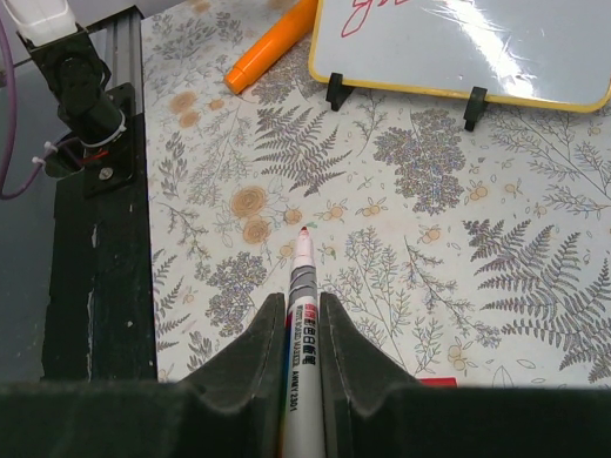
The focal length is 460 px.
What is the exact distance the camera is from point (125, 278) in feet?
1.560

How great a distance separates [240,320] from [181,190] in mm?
186

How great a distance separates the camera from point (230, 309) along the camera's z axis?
418 millimetres

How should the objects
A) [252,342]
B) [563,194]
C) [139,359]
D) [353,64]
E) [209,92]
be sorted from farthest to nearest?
[209,92] → [353,64] → [139,359] → [563,194] → [252,342]

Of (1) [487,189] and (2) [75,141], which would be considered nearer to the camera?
(1) [487,189]

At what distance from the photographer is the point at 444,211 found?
411mm

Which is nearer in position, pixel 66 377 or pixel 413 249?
pixel 413 249

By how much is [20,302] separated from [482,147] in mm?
508

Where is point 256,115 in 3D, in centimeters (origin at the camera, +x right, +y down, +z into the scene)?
(-5.8, -13.5, 55.5)

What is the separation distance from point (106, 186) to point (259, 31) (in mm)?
302

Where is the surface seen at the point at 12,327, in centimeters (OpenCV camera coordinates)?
(-31.0, 10.4, 48.3)

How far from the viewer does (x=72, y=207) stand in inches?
22.10

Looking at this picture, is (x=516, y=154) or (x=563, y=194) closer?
(x=563, y=194)

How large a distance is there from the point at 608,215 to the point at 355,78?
27.3 centimetres

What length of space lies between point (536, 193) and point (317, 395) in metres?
0.362

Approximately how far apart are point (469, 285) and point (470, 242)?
0.041 metres

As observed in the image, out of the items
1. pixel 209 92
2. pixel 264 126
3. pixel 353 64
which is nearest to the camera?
pixel 353 64

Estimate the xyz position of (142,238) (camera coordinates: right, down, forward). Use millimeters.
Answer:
(-176, 11, 501)

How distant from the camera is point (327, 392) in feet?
0.292

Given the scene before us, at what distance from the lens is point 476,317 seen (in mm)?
352

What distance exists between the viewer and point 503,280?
1.185 ft

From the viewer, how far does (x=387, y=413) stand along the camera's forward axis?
0.133ft

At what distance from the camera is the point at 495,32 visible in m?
0.431
